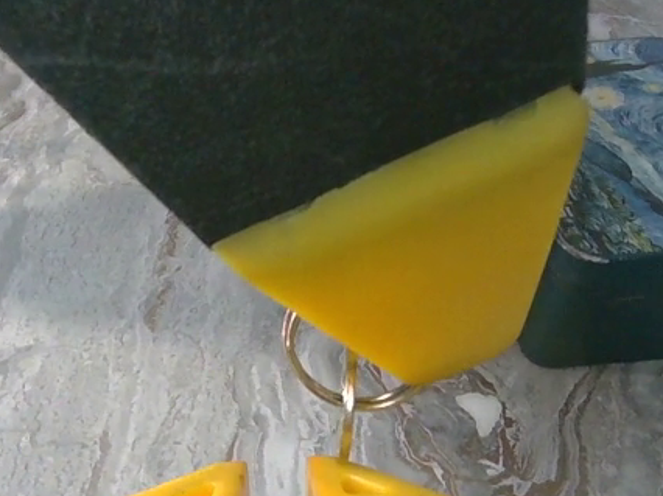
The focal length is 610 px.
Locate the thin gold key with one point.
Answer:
(349, 431)

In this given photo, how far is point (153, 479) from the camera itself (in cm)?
24.7

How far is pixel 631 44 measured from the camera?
1.194 ft

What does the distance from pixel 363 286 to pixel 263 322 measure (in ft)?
0.811

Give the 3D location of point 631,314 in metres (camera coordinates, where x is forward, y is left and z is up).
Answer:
(0.266, -0.125, -0.028)

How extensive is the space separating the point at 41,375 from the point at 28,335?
28 millimetres

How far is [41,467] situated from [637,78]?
13.80 inches

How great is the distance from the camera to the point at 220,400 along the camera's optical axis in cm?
27.5

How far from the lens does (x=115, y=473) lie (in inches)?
9.77

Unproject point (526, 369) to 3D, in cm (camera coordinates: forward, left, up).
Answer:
(29.1, -9.0, -5.7)

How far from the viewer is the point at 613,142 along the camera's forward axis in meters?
0.294

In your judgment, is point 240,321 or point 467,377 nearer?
point 467,377

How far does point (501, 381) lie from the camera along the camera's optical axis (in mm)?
286

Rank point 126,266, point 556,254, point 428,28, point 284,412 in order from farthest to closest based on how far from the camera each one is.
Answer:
1. point 126,266
2. point 284,412
3. point 556,254
4. point 428,28

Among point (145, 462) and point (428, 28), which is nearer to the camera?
point (428, 28)

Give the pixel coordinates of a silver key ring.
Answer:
[310, 380]

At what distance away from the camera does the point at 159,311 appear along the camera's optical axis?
312 millimetres

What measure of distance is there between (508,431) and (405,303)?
0.725 ft

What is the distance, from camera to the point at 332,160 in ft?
0.187
